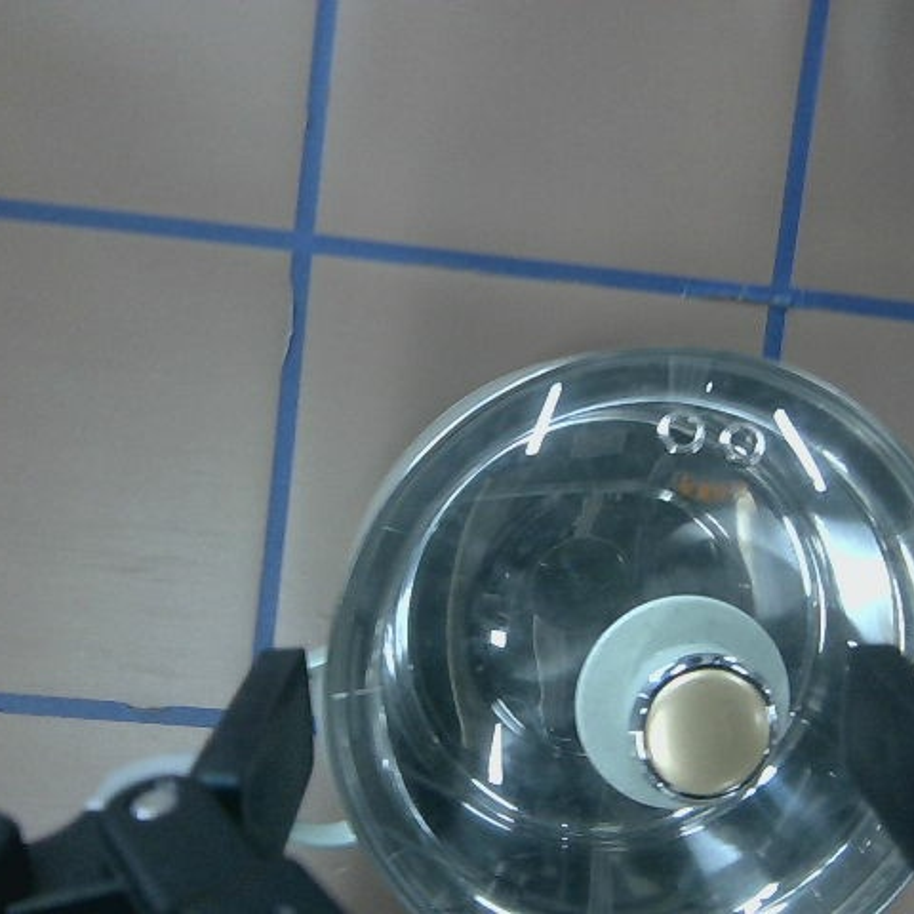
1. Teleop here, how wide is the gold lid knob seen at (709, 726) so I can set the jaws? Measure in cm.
3.9 cm
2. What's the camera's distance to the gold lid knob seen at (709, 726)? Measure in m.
0.262 m
